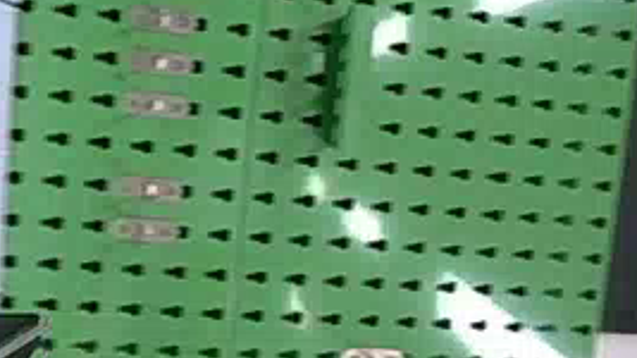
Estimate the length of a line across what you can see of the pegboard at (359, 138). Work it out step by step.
True size ≈ 76.6 cm
Endpoints: (13, 138), (621, 138)
Apparent size = 621 - 13 = 608 px
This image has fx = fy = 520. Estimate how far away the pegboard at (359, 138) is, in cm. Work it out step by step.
Distance from the camera = focal length * true size / apparent size = 520 * 76.6 / 608 = 65.5 cm
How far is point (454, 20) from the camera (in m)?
0.640
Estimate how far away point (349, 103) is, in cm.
56.3
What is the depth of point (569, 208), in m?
0.674
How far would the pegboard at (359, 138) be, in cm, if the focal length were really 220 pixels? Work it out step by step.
Distance from the camera = focal length * true size / apparent size = 220 * 76.6 / 608 = 27.7 cm
